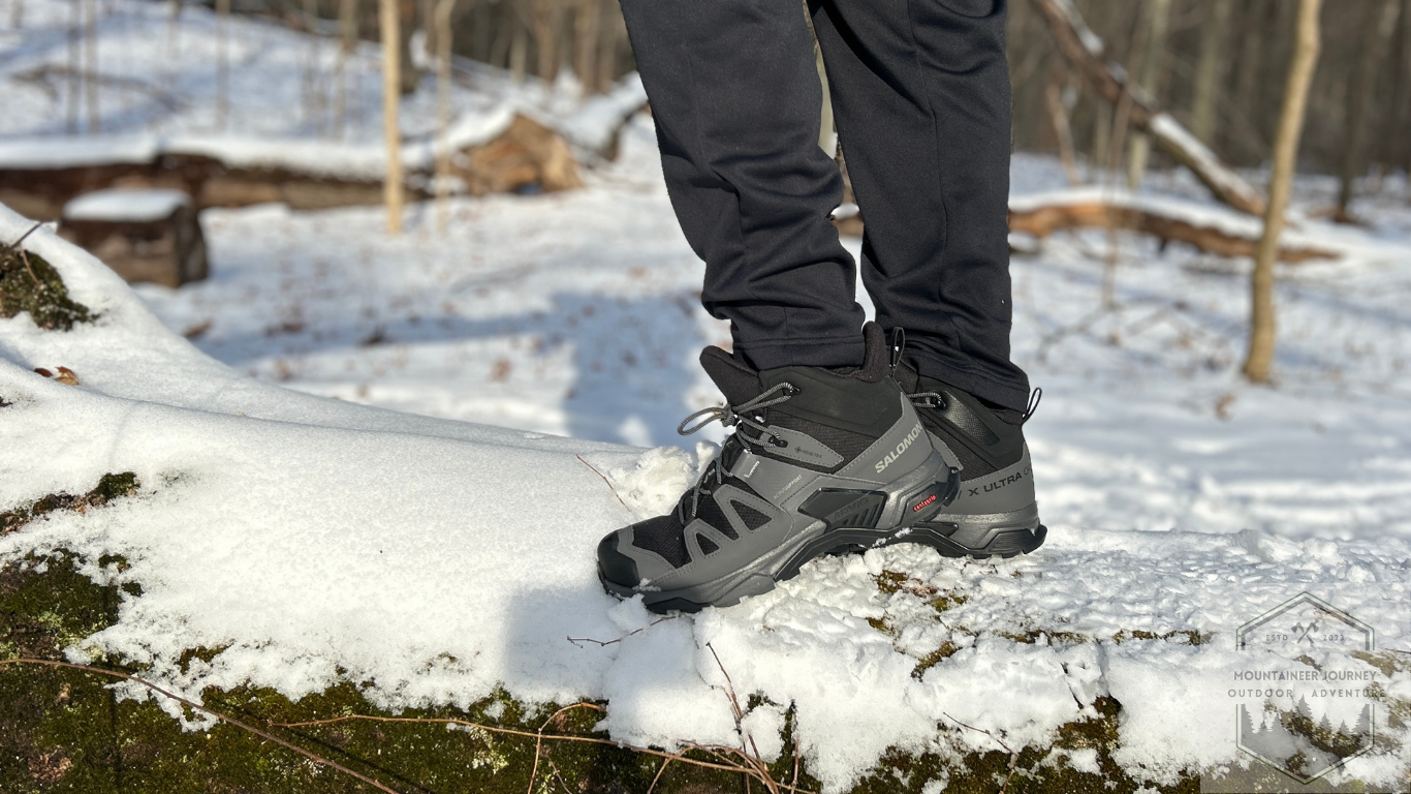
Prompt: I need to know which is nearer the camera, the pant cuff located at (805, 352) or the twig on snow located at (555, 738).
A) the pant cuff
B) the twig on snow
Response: B) the twig on snow

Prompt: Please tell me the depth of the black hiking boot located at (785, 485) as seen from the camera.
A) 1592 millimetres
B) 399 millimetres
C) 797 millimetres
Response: C) 797 millimetres

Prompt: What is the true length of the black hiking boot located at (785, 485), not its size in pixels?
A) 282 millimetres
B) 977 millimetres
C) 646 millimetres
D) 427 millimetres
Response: A) 282 millimetres

